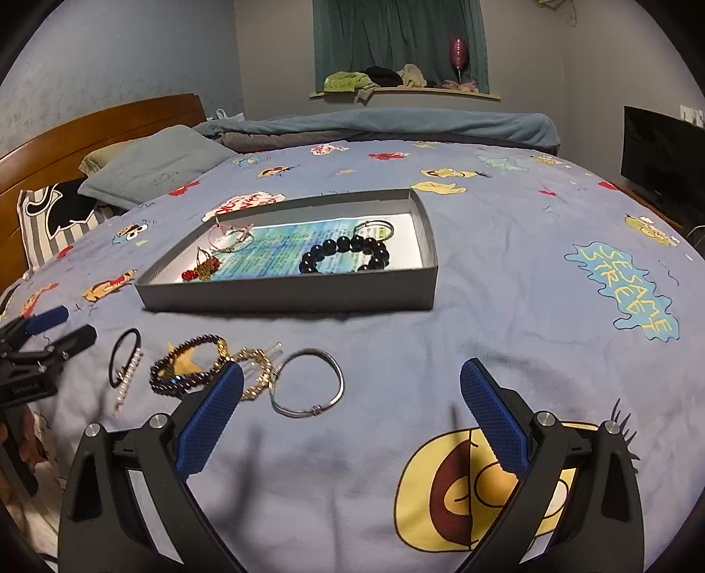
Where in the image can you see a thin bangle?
(375,227)

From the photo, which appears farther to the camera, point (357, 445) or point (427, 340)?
point (427, 340)

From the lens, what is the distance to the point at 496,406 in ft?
0.246

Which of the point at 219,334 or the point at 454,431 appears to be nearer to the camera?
the point at 454,431

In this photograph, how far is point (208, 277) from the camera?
0.272 meters

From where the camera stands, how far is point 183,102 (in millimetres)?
1200

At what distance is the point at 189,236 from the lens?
0.320 metres

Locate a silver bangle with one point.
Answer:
[309, 384]

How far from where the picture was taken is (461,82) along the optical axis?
191.1cm

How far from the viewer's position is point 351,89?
1763mm

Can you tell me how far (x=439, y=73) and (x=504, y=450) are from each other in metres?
3.051

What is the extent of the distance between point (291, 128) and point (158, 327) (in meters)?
1.183

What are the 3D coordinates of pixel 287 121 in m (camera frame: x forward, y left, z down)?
(1.113, 0.301, -0.812)

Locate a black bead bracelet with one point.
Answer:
(346,254)

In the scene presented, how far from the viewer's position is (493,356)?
14.0 cm

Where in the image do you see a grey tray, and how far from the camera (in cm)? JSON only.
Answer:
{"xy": [287, 298], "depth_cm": 19.6}

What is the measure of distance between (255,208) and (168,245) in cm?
17.8

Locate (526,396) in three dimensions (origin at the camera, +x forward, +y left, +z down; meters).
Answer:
(0.116, -0.097, 0.059)

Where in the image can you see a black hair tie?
(126, 357)

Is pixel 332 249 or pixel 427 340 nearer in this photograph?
pixel 427 340

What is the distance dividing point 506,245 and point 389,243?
127 millimetres

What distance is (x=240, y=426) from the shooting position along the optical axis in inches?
5.20
